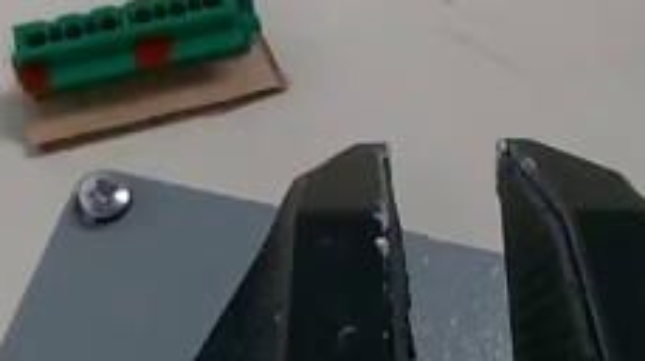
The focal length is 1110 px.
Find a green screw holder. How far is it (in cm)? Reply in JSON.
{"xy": [209, 21], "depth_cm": 21.6}
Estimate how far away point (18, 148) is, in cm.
21.7
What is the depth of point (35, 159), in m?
0.216
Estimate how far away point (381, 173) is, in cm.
8.8
